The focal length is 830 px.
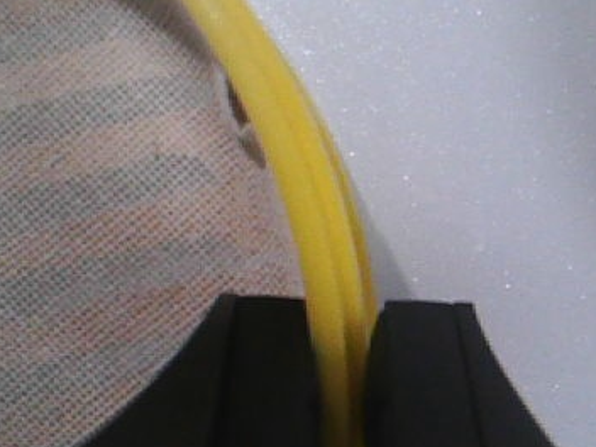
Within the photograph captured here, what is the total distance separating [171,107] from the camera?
0.529 feet

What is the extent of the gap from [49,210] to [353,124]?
0.065 meters

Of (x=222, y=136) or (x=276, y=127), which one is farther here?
(x=222, y=136)

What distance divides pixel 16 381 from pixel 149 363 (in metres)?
0.026

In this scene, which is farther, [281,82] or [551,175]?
[551,175]

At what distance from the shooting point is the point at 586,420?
17.1 centimetres

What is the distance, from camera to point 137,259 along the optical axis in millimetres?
161

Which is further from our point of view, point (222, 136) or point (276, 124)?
point (222, 136)

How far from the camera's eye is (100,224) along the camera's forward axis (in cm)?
16.2

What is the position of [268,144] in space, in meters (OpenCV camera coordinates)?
(-0.004, -0.010, 0.109)

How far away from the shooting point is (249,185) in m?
0.159

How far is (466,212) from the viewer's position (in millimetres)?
176

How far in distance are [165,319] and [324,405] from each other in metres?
0.063

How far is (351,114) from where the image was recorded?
0.589ft

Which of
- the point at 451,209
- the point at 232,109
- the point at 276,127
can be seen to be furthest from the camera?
the point at 451,209

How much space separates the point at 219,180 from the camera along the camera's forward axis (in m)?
0.160

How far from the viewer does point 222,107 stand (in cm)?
15.9

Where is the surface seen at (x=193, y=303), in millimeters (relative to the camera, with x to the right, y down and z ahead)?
(-20, 15, 160)

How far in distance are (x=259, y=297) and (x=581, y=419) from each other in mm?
91

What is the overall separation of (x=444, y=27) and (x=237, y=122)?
0.054 meters

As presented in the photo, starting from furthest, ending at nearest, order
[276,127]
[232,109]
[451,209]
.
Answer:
[451,209] → [232,109] → [276,127]

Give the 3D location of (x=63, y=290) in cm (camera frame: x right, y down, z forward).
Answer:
(-4.5, 1.3, 16.3)
